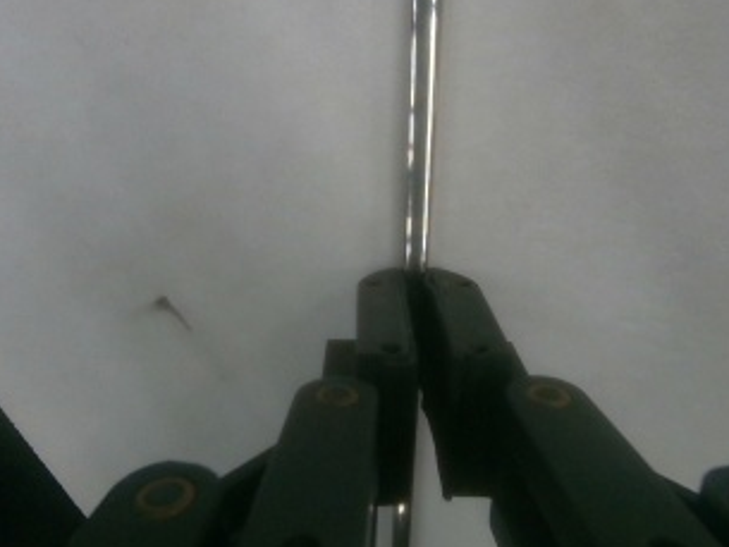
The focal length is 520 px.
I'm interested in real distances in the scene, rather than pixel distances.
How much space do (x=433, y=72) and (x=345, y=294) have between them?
0.05 m

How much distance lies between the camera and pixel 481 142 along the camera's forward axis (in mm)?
102

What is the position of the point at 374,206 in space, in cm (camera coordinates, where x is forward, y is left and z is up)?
(10.5, -0.2, 1.3)

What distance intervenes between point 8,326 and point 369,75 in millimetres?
92

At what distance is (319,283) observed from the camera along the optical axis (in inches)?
4.26

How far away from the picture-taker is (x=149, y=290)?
109 mm

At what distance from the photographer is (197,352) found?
4.39 inches

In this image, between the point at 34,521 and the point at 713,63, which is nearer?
the point at 713,63

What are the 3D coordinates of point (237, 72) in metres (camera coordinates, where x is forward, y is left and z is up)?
(0.100, 0.024, 0.039)

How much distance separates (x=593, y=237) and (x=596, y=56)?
3.5 centimetres

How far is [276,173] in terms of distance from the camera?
0.340 feet

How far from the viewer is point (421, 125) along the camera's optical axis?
101 mm

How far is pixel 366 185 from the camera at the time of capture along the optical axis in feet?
0.34

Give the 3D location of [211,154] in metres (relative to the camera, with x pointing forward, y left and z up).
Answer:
(0.103, 0.030, 0.024)

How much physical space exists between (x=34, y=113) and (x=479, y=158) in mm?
88

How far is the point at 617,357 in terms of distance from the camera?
11.1cm

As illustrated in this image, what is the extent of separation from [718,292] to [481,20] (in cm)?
7.4

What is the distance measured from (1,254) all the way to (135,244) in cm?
2.8

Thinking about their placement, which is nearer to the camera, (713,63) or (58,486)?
(713,63)

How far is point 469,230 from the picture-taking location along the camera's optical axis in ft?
0.35
